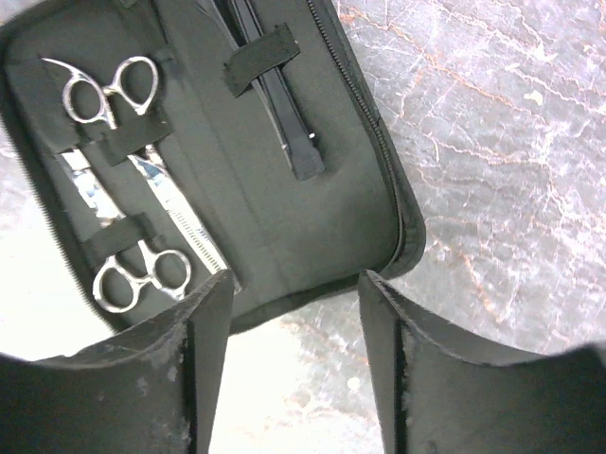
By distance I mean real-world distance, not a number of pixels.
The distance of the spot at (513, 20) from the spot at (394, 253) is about 5.9 inches.
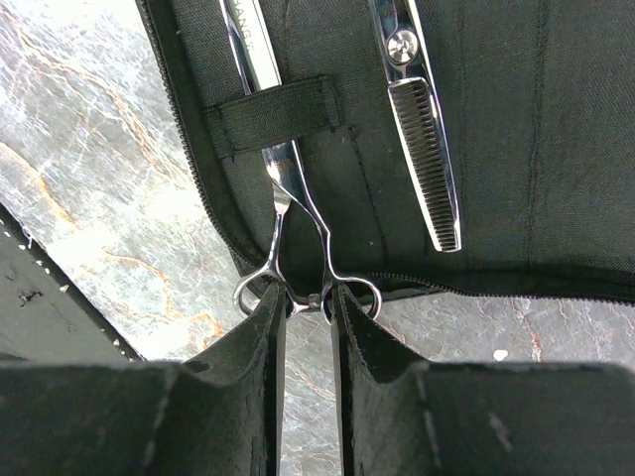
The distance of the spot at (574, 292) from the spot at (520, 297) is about 0.8 inches.
